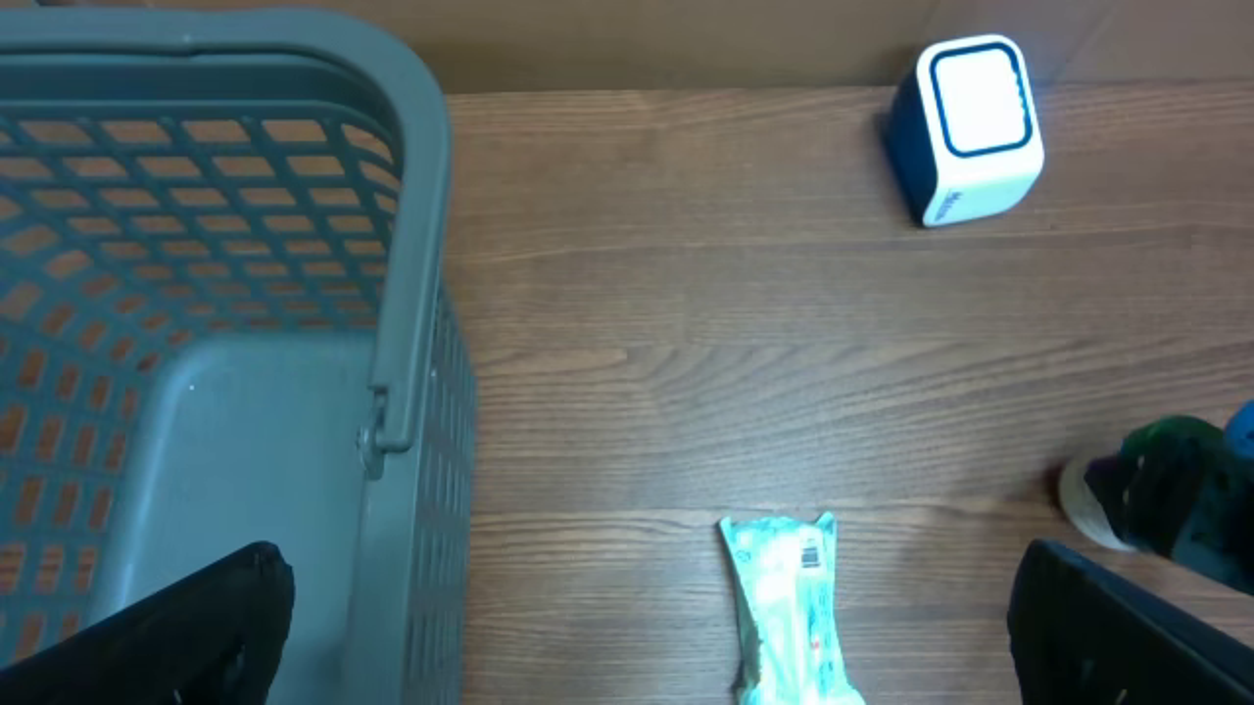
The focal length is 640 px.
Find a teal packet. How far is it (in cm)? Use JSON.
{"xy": [780, 549], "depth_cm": 42.6}
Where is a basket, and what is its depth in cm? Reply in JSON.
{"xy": [238, 380], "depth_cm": 47.8}
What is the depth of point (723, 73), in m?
0.574
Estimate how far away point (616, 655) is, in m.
0.424
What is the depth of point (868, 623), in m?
0.431
